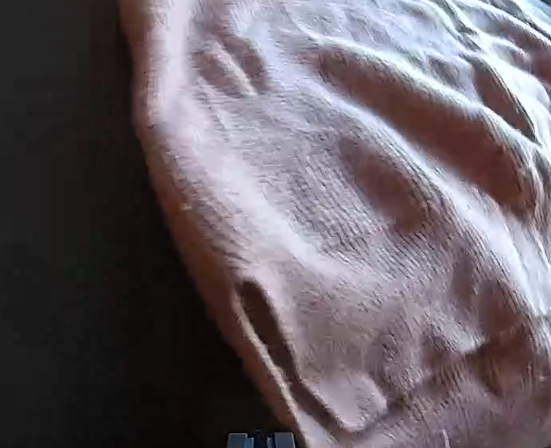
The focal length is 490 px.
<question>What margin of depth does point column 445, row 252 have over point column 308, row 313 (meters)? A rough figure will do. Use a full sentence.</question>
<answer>Relative to point column 308, row 313, point column 445, row 252 is further back by 0.03 m.</answer>
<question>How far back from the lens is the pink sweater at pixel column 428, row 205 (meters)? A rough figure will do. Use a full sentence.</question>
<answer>The camera sees the pink sweater at pixel column 428, row 205 at a depth of 0.19 m.</answer>
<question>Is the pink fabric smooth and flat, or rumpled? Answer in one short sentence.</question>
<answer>The pink fabric is rumpled, with many creases.</answer>
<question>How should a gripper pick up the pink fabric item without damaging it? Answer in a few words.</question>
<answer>Pinch a fold and lift gently.</answer>
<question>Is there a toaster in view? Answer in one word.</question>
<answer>No</answer>
